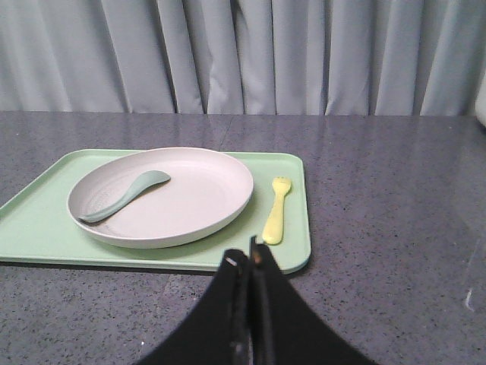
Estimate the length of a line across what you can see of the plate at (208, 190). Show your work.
Physical span ≈ 21.7 cm
Opposite edges: (68, 211), (253, 185)
Apparent span = √((253 - 68)² + (211 - 185)²) = 187 px
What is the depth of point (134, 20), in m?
0.738
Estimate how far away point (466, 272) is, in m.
0.368
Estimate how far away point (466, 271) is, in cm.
36.9
